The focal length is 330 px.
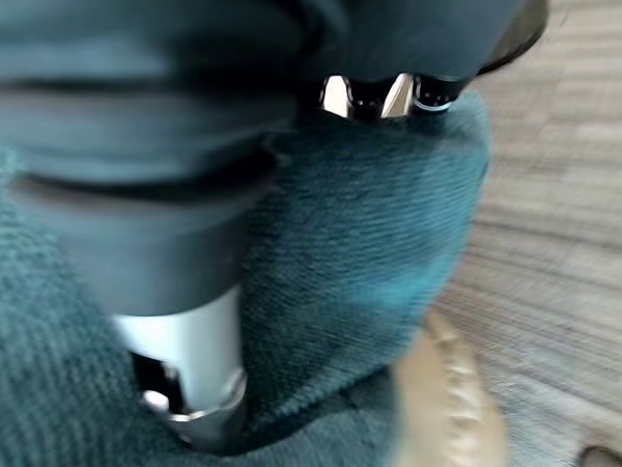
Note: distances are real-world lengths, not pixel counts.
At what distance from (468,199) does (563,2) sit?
0.977m

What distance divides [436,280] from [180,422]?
88mm

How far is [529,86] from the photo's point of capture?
2.355 ft

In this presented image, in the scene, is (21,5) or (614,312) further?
(614,312)

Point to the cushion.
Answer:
(370, 244)

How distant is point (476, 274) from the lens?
1.938 ft

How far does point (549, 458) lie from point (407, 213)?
1.799 feet

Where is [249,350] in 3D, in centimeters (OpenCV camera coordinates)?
(-1.7, 3.2, 8.8)

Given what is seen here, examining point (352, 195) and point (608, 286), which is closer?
point (352, 195)

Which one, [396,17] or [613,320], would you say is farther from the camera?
[613,320]

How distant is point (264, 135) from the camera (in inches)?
2.42

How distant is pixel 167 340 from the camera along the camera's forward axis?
6.8 cm

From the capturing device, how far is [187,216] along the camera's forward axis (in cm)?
5.3

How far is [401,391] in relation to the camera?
0.115 meters

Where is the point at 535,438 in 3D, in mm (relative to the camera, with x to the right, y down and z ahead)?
(315, 288, 457)

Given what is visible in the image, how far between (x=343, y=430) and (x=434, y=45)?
0.335 ft

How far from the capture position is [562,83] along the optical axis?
0.688 metres

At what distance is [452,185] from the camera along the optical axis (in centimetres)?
11.4
